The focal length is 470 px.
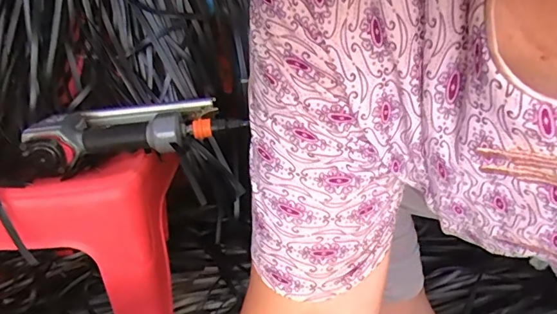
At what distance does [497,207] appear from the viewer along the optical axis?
9.26 inches

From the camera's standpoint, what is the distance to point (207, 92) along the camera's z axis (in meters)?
0.768

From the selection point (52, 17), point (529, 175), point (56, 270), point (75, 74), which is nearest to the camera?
point (529, 175)

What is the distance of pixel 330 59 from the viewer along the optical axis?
0.713 feet

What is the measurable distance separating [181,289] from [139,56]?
389mm

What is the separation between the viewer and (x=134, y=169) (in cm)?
58.1

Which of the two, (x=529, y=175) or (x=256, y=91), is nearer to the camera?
(x=529, y=175)

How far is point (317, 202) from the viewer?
0.259 meters

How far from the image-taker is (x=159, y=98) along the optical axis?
73.7 cm

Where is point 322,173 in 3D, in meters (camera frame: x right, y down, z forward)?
(0.024, 0.009, 0.253)

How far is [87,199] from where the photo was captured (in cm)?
54.9

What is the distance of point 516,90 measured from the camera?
169 mm

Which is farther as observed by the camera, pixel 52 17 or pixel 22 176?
pixel 52 17

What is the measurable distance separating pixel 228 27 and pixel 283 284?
1.947ft

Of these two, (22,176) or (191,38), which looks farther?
(191,38)

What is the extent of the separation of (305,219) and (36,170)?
0.446 meters

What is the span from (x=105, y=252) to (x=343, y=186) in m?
0.414

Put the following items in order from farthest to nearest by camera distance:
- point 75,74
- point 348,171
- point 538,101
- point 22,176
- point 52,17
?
point 75,74 > point 52,17 > point 22,176 > point 348,171 > point 538,101

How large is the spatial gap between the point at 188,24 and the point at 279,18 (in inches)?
21.63

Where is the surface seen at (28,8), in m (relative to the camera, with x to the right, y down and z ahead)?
(-0.371, -0.221, 0.694)

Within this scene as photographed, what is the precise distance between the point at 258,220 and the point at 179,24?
521 millimetres

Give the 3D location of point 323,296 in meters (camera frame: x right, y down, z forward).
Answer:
(0.028, 0.086, 0.288)

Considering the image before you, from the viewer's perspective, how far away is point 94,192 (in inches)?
21.70
